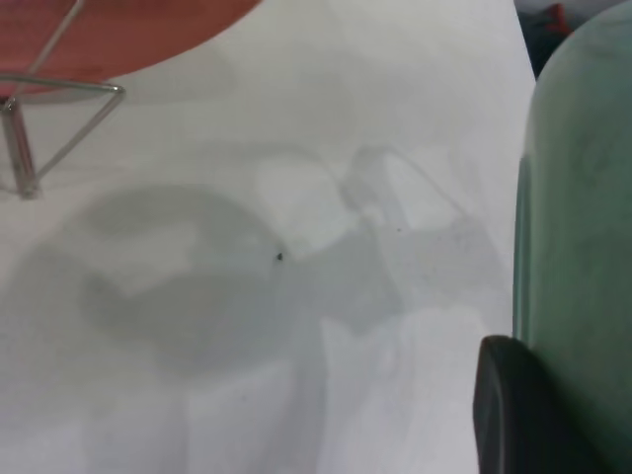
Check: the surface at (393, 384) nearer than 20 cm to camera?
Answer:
No
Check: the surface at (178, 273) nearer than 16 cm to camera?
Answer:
No
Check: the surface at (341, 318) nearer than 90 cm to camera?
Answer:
Yes
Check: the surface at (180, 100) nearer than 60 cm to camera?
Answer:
Yes
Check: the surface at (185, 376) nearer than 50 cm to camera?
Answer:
Yes
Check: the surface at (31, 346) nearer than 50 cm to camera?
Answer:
Yes
